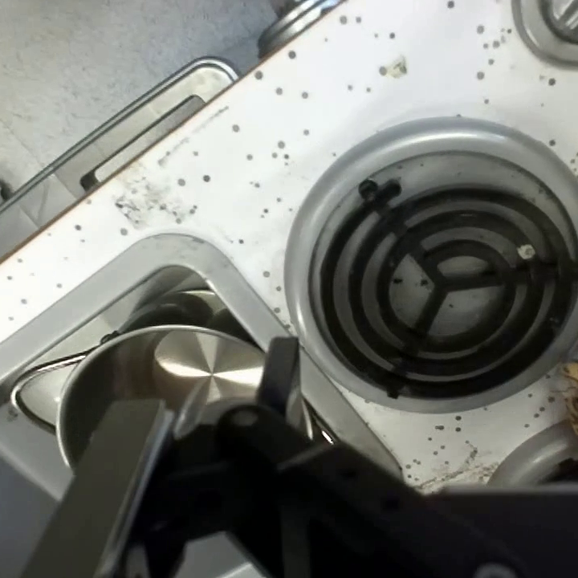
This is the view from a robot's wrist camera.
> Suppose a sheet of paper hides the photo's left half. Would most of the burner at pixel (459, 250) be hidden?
no
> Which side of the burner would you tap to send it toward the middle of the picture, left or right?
right
